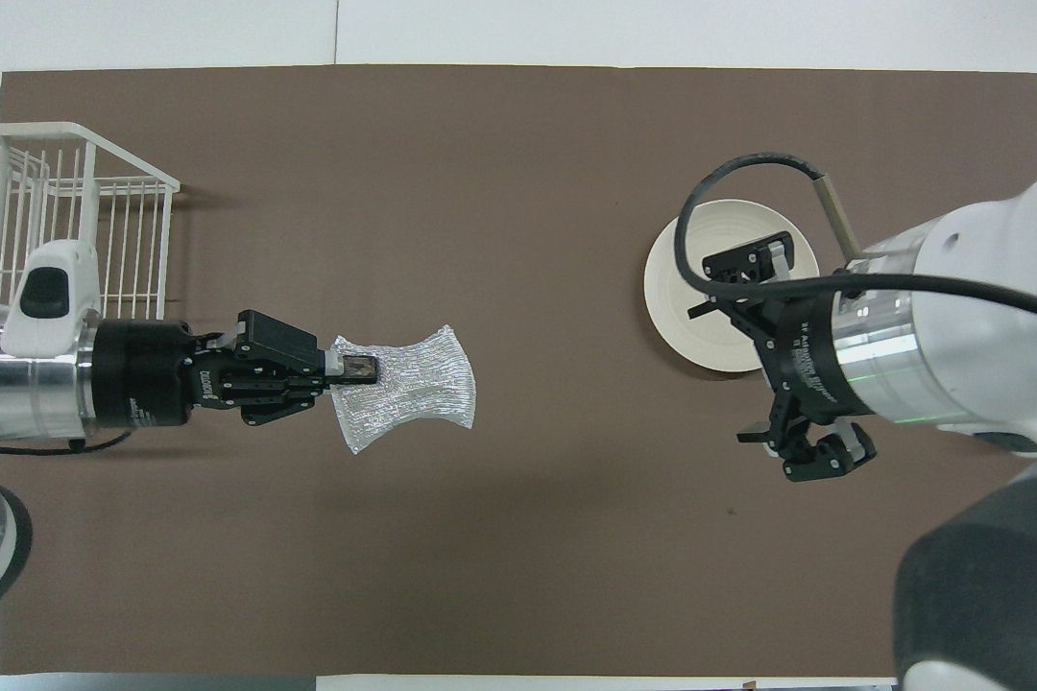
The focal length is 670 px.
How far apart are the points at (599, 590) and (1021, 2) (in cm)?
96.8
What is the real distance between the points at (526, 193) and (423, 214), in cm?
13.8
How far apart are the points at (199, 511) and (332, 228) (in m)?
0.393
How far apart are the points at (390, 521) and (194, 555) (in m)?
0.237
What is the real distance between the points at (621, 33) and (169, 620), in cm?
94.4
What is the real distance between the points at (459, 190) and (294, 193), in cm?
21.7
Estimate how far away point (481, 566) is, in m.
0.826
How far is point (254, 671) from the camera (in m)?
0.808
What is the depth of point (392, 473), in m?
0.842
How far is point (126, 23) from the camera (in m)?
0.921
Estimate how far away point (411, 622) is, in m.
0.818
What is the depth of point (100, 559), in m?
0.825
